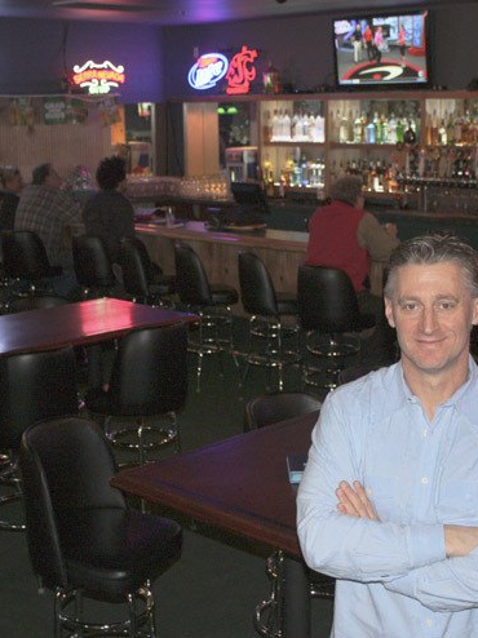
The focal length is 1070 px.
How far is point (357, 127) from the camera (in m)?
11.195
